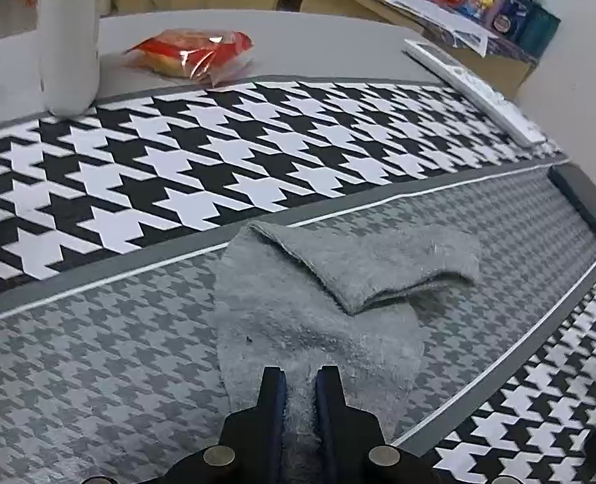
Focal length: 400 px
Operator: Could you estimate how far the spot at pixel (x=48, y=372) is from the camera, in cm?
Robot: 11.2 cm
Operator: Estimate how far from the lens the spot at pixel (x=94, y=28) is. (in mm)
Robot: 174 mm
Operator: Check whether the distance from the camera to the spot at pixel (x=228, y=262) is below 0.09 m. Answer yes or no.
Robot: no
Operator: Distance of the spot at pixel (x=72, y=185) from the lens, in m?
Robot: 0.167 m
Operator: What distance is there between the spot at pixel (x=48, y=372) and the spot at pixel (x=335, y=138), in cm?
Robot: 20.3 cm
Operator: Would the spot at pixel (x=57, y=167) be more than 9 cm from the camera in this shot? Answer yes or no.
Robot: yes
